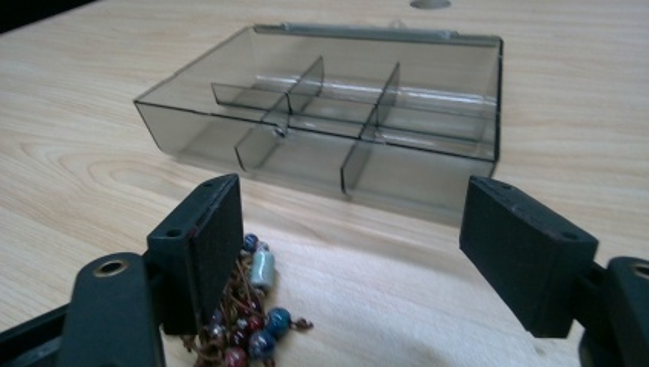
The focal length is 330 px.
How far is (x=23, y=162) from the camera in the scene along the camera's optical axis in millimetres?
228

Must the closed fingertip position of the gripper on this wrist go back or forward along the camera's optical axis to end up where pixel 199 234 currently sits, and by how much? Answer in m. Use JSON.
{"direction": "back", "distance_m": 0.044}

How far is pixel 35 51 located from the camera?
0.40 meters

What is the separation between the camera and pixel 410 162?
0.14m

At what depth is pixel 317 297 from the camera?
13.7 cm

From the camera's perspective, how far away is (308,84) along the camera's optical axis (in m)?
0.24

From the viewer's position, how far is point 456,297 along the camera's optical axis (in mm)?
132

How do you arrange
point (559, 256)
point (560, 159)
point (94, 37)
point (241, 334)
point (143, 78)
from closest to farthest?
point (559, 256), point (241, 334), point (560, 159), point (143, 78), point (94, 37)

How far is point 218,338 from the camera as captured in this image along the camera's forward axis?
0.12m

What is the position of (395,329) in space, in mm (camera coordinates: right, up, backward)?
(27, -55, -125)

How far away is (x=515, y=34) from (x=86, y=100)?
1.326 ft

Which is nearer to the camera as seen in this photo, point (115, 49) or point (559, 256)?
point (559, 256)

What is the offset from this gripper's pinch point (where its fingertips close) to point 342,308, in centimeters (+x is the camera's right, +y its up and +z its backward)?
(-0.2, -4.3, -2.0)

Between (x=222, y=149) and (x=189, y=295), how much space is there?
4.95 inches

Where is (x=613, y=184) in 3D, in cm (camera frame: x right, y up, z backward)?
(14.8, -0.1, -16.9)

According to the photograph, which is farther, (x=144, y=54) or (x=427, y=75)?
(x=144, y=54)

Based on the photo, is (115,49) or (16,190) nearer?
(16,190)

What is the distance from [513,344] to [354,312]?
0.06m

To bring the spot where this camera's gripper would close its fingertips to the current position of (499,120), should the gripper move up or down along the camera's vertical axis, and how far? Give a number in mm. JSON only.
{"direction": "up", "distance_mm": 33}

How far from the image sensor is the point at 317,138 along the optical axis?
0.482ft

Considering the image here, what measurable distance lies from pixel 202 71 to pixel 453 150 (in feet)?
0.56

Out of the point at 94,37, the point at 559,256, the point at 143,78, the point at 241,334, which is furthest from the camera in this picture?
the point at 94,37

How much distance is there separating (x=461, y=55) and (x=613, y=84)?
0.12 metres

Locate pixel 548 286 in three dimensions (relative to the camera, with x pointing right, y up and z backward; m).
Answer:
(0.045, -0.021, -0.066)

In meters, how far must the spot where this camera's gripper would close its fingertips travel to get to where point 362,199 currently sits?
0.07

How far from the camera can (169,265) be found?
6.5 centimetres

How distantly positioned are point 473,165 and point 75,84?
36.5 centimetres
